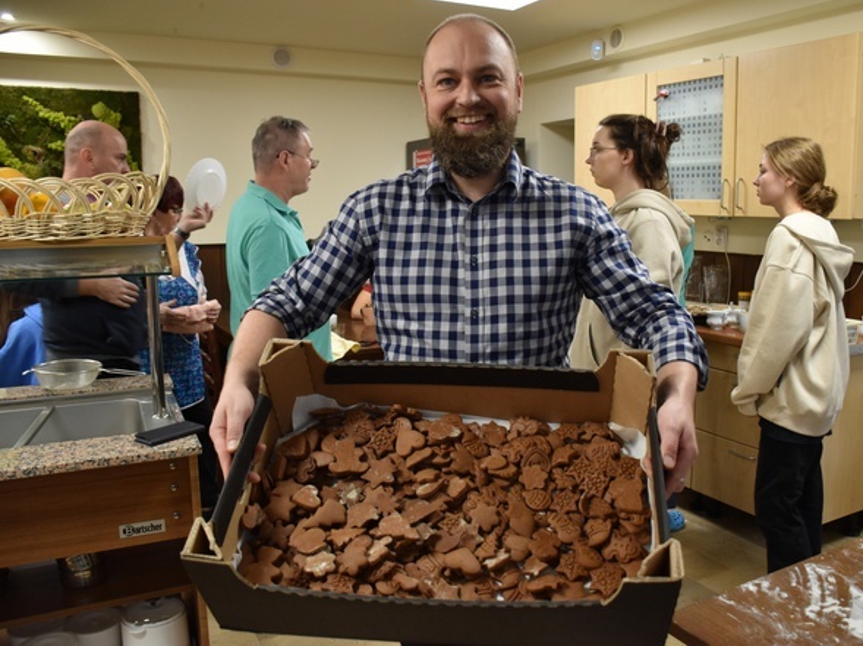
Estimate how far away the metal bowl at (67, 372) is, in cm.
209.2
